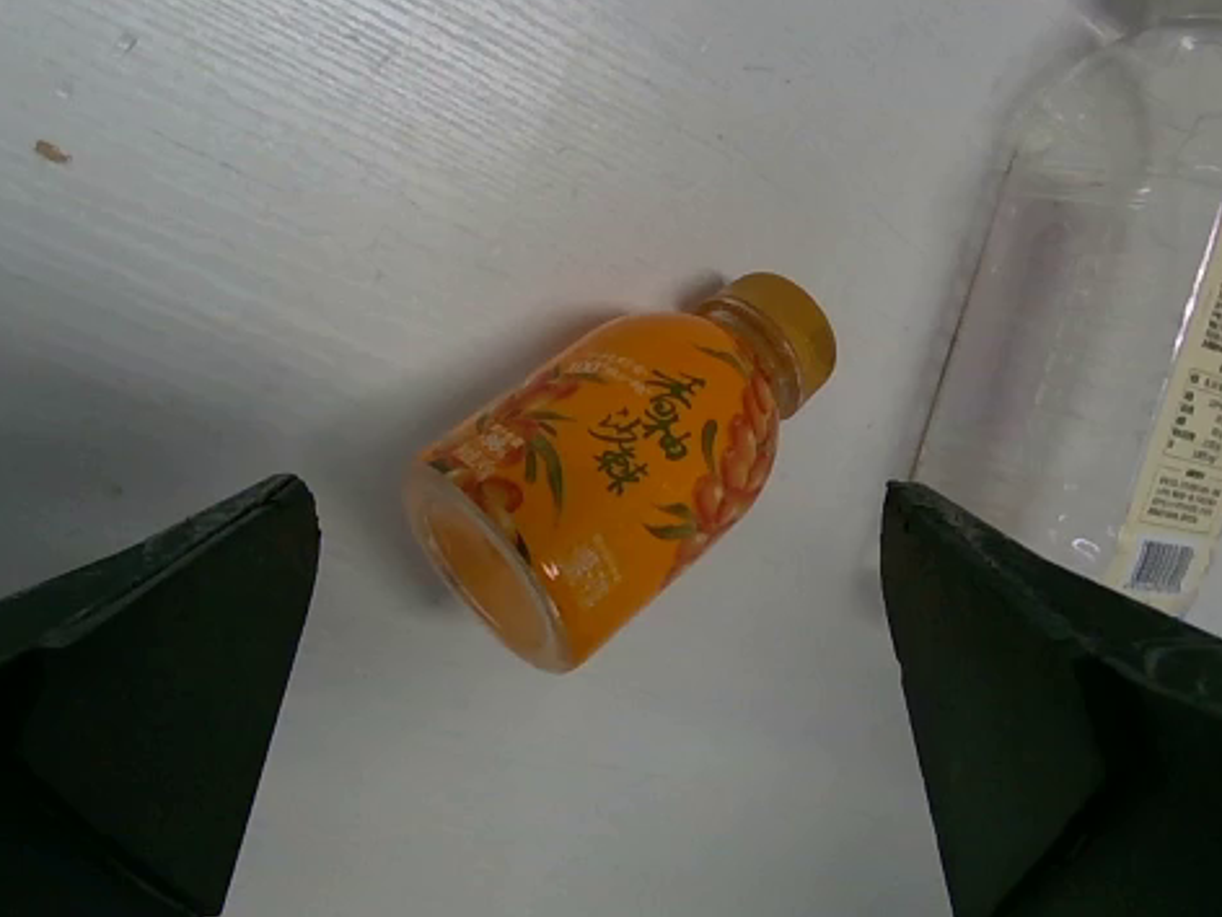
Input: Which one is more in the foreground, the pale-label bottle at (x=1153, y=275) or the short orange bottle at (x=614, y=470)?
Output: the short orange bottle
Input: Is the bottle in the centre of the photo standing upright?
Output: No, it is lying on its side.
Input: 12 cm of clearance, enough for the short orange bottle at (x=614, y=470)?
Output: yes
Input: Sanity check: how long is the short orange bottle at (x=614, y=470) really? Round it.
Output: approximately 12 cm
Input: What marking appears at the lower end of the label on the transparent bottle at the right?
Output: A barcode
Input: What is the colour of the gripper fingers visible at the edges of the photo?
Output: Black
